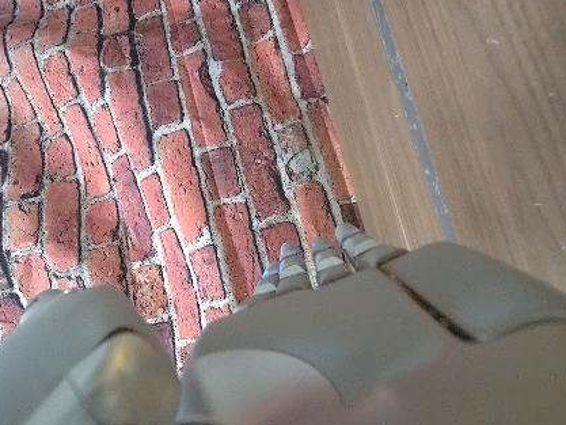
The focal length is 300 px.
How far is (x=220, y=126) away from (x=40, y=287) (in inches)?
16.66

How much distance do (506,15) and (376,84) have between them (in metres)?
0.173

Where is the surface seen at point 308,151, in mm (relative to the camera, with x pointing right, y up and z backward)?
(40, 97, -540)

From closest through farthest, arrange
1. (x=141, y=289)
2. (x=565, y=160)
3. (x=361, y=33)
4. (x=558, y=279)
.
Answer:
1. (x=565, y=160)
2. (x=558, y=279)
3. (x=361, y=33)
4. (x=141, y=289)

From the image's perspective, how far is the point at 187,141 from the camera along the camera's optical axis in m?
0.510

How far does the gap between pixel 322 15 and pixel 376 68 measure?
191mm

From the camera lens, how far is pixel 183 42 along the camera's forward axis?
22.40 inches

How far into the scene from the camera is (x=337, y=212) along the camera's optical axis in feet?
1.751

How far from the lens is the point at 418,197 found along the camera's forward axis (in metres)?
0.312

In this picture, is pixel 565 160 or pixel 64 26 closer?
pixel 565 160

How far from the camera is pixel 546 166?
168 mm

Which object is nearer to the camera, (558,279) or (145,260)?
(558,279)

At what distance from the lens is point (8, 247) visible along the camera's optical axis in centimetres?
47.5

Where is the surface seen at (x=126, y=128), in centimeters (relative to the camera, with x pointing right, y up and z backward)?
(-28.4, 14.0, -51.4)

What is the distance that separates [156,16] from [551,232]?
28.11 inches

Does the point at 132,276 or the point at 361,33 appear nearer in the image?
the point at 361,33

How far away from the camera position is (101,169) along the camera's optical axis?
559mm

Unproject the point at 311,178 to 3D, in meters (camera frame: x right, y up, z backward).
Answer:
(0.044, 0.053, -0.530)

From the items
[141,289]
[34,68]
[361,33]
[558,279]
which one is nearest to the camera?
[558,279]

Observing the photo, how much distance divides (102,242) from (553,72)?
0.589 meters

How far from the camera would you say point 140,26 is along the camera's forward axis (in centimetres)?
59.7

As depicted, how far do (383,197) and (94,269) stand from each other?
48.1cm

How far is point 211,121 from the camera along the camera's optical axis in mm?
524
